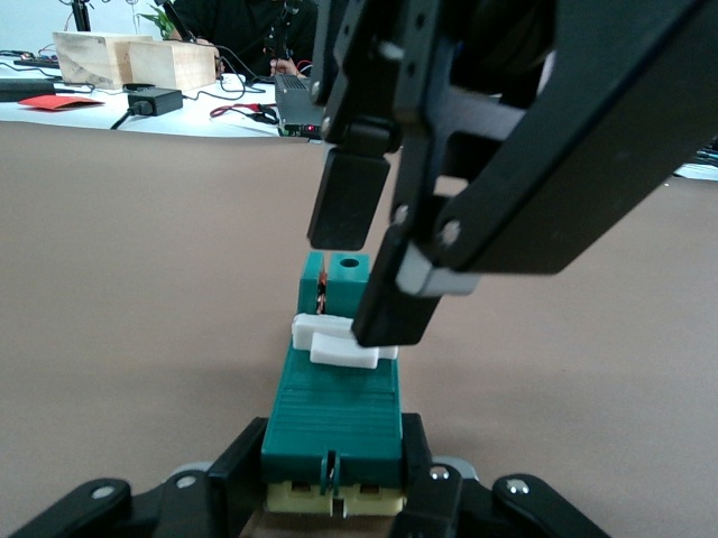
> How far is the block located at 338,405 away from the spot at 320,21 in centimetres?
13.2 cm
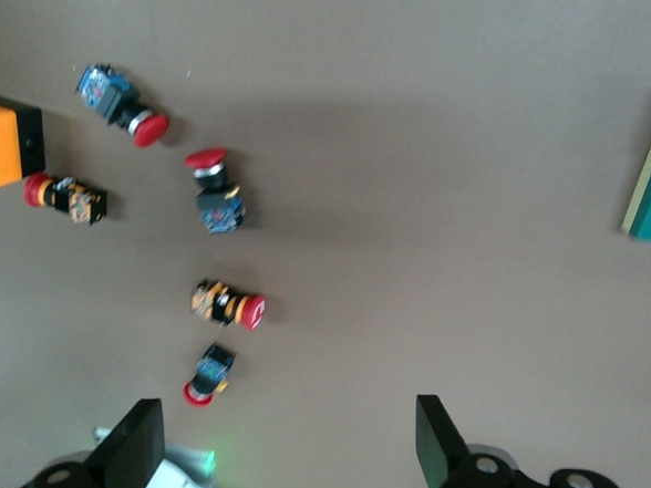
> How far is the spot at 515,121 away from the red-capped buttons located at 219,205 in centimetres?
27.2 cm
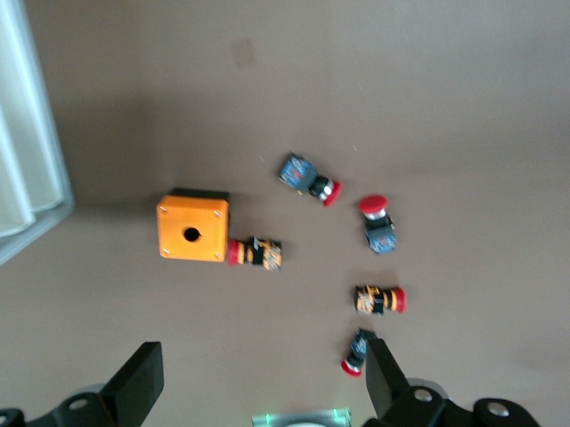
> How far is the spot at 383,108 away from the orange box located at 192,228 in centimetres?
27.6 cm
